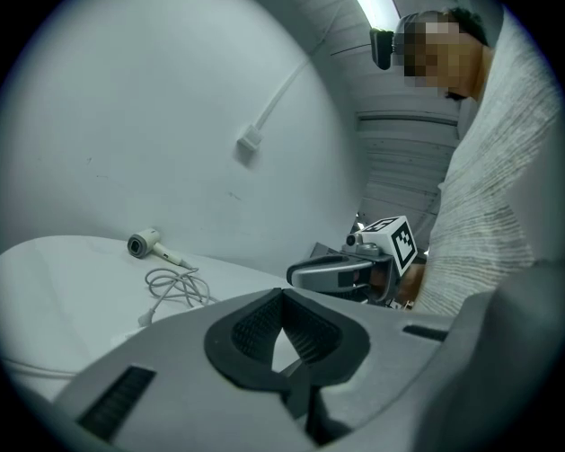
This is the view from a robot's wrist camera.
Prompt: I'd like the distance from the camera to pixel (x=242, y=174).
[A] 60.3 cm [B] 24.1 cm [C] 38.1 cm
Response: A

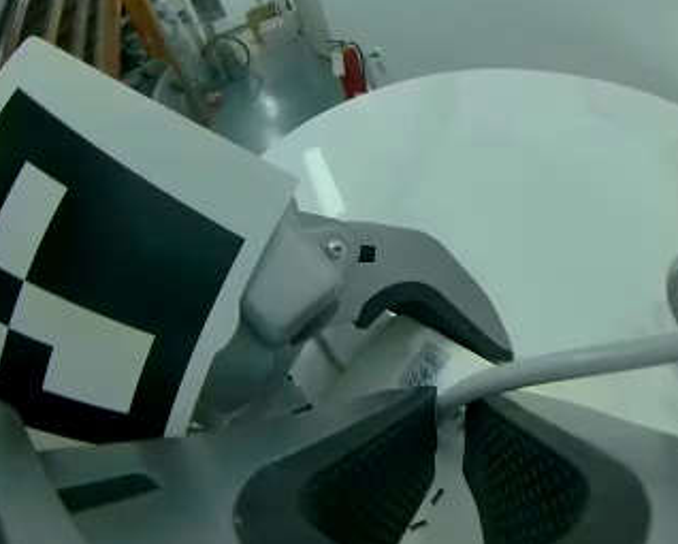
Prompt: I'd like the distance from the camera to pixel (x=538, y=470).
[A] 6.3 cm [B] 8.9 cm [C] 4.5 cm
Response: A

